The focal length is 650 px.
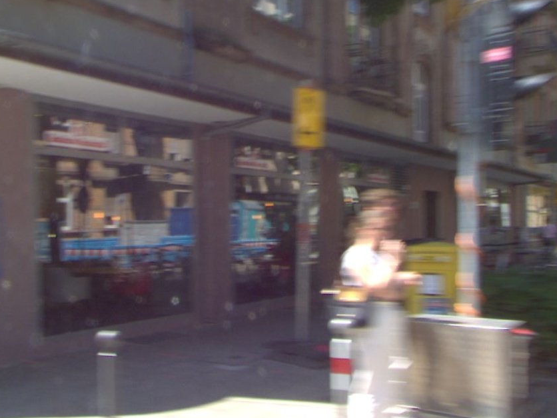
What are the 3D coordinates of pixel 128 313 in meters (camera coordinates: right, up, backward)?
(-2.41, -1.61, -10.27)

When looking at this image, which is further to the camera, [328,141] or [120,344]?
[328,141]

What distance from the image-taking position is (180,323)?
9.73m

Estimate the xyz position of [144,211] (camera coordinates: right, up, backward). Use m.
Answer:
(-2.09, -0.03, -10.00)

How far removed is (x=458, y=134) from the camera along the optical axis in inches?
219

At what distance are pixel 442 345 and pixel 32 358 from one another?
459 centimetres

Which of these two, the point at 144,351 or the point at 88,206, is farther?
the point at 88,206

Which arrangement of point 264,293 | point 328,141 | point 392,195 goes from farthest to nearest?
point 392,195 → point 264,293 → point 328,141

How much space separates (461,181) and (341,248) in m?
19.3

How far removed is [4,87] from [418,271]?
480 centimetres

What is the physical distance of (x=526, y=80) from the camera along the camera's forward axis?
8.39 m

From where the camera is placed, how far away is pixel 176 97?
842 cm

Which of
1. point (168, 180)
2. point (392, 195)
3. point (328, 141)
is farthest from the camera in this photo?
point (392, 195)

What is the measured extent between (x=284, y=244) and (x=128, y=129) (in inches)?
170

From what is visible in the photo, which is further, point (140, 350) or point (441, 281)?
point (441, 281)

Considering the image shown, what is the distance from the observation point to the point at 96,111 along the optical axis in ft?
28.7

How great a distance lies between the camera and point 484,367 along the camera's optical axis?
6973 mm

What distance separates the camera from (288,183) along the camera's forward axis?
13.1 meters

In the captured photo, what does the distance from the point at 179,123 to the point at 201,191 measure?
1323 mm

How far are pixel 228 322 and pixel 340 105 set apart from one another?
695 centimetres

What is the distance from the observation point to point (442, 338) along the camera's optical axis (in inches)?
201

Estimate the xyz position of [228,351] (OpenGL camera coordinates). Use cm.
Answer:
(-61, -166, -782)

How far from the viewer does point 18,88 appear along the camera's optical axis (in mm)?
7174
